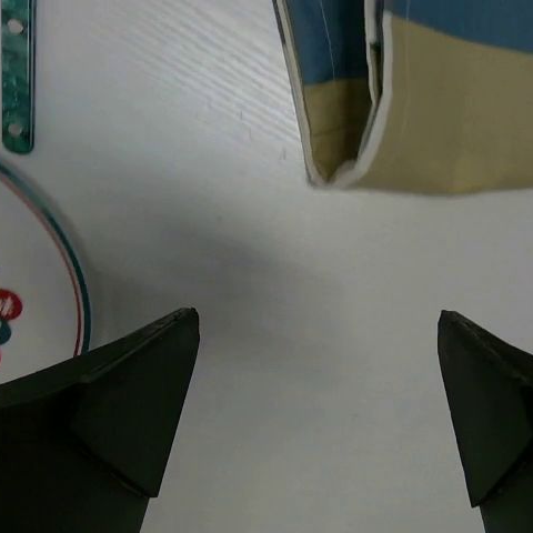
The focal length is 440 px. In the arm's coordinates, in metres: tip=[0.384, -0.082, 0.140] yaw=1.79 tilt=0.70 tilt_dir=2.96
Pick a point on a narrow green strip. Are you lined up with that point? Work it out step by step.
Narrow green strip: at (18, 78)
Where the gripper would land if lowered straight down: (259, 250)
Error right in the picture: about -0.113 m
Error up in the picture: about 0.091 m
Picture right, in the arm's axes = (cos(yaw), sin(yaw)) = (cos(1.79), sin(1.79)) = (-0.217, 0.976)
Picture up, in the arm's axes = (-sin(yaw), cos(yaw)) = (-0.976, -0.217)
Move = error right * picture right + error up * picture up = -0.113 * (-0.217, 0.976) + 0.091 * (-0.976, -0.217) = (-0.064, -0.130) m
Goal = tip + move = (0.384, -0.082) + (-0.064, -0.130) = (0.320, -0.212) m
Length of the move = sqrt((-0.064)^2 + (-0.130)^2) = 0.145 m
Lined up (within 0.02 m)? 0.145 >= 0.02, so no
